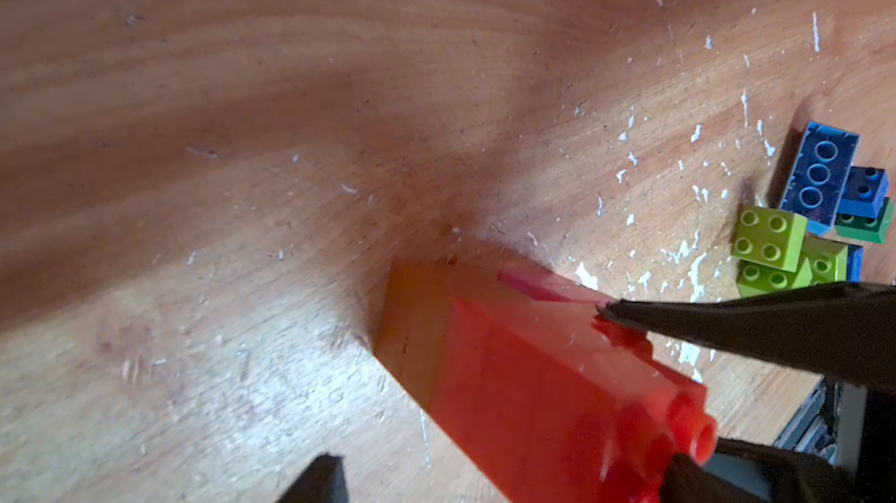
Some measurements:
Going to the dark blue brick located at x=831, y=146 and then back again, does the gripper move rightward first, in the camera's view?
yes
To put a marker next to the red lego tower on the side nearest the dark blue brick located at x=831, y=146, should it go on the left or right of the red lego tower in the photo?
right
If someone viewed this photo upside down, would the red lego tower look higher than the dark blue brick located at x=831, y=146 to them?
yes
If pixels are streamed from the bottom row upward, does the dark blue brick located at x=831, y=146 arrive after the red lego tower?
yes
